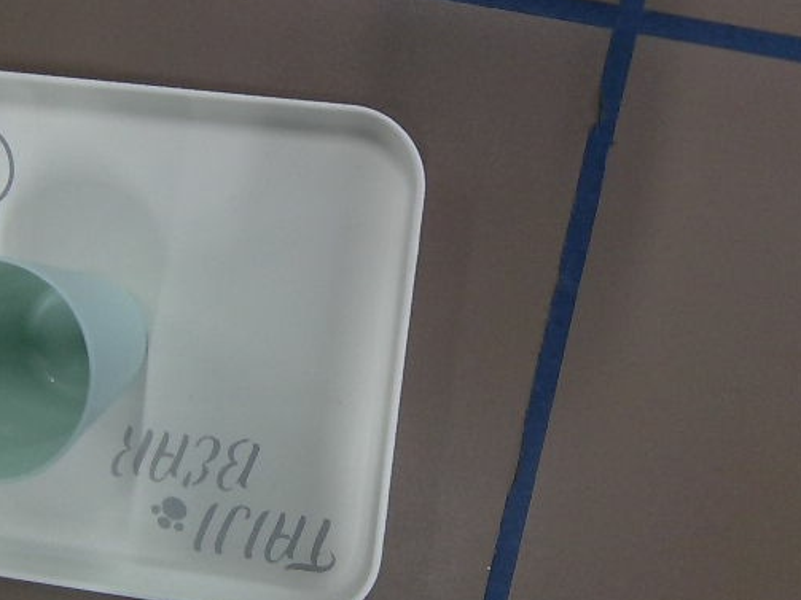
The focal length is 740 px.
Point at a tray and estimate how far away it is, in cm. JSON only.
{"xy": [277, 298], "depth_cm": 31.9}
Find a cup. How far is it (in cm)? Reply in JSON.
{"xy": [8, 368], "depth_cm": 31.0}
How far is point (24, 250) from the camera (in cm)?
32.9
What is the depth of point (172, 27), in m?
0.319
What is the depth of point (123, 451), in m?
0.329
